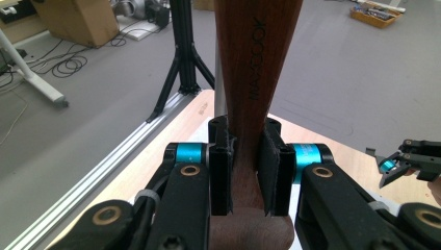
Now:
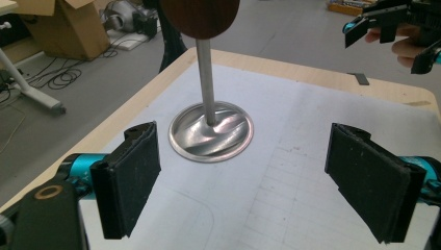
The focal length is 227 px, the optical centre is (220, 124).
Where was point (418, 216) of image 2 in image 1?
out of view
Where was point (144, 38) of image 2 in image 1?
[154, 27]
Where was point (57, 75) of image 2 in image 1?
[62, 61]
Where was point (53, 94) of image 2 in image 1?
[57, 83]
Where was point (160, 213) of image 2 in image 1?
out of view
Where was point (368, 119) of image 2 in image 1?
hidden
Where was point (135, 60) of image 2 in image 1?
[144, 53]
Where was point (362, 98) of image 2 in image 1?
[381, 199]
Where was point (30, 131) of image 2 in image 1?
[32, 124]
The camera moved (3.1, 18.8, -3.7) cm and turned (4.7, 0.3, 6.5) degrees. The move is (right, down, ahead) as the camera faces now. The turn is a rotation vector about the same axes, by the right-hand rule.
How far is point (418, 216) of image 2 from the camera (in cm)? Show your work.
Same point in image 1: out of view, so can't triangulate
Estimated depth ≈ 27.7 cm
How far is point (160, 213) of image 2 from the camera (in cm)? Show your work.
Same point in image 1: out of view, so can't triangulate
Estimated depth ≈ 29.5 cm
